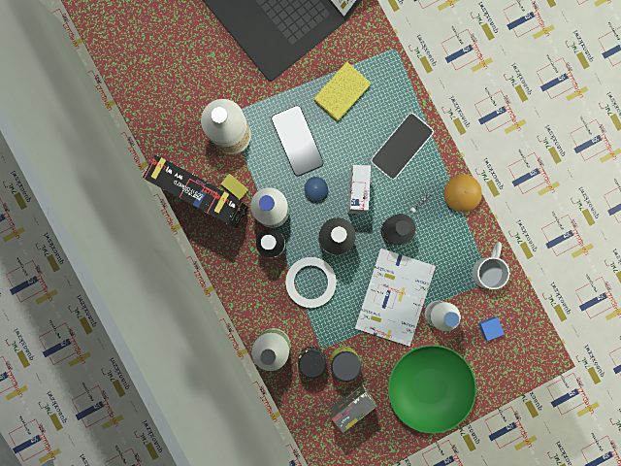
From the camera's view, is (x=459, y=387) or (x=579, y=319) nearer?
(x=459, y=387)

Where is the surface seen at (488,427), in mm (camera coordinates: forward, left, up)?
(3205, -554, -605)

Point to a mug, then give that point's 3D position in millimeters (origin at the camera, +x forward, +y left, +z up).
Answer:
[491,270], at (2306, -405, -84)

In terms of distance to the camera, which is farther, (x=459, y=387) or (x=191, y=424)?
(x=459, y=387)

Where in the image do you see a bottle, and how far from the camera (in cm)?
[270, 207], 201.3 cm

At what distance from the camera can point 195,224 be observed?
7.590 ft

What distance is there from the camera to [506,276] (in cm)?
224.3

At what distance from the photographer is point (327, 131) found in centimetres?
231.9

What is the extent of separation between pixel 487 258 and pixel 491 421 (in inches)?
44.20

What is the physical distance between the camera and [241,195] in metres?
2.29

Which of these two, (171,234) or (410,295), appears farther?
(171,234)

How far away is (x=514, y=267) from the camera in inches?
90.96

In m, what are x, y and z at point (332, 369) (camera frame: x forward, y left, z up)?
(2.183, -0.046, -0.289)

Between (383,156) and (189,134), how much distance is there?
0.44m

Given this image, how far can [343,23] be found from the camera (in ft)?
7.62

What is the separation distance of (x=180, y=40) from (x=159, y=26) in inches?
2.26

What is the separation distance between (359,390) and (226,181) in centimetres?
54.6

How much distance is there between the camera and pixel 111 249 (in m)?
2.04

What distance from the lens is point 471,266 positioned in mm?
2310
